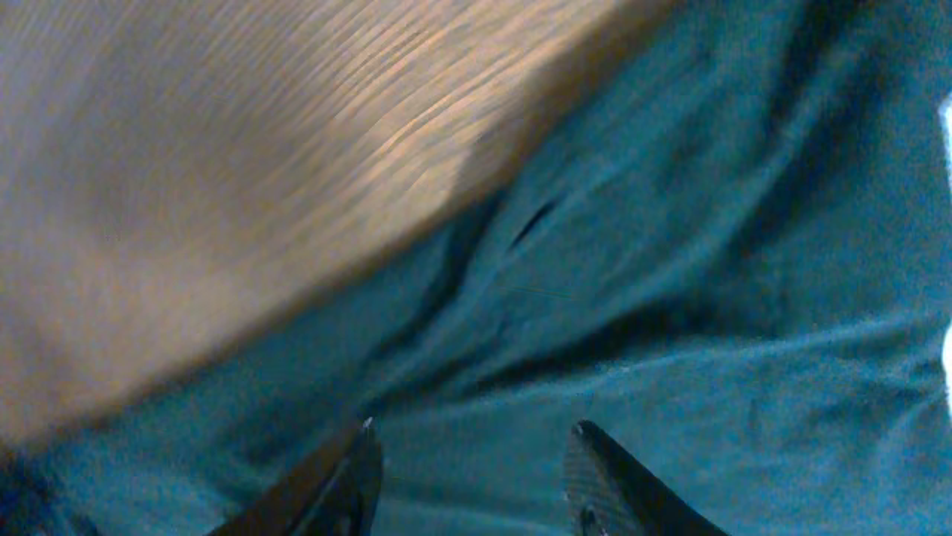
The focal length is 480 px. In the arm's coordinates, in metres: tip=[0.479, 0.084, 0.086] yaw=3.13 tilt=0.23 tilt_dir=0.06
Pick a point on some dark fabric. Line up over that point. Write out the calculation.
Dark fabric: at (689, 295)
Spot straight below the gripper: (530, 254)
Error right in the picture ≈ 0.057 m
Error up in the picture ≈ -0.009 m
Picture right, in the arm's axes = (cos(yaw), sin(yaw)) = (cos(3.13), sin(3.13)) = (-1.000, 0.012)
Picture up, in the arm's axes = (-sin(yaw), cos(yaw)) = (-0.012, -1.000)
Move = error right * picture right + error up * picture up = 0.057 * (-1.000, 0.012) + (-0.009) * (-0.012, -1.000) = (-0.057, 0.010) m
Goal = tip + move = (0.479, 0.084) + (-0.057, 0.010) = (0.422, 0.094) m
Length of the move = sqrt((-0.057)^2 + 0.010^2) = 0.058 m
Lined up before the move (within 0.02 m)? 0.058 >= 0.02, so no
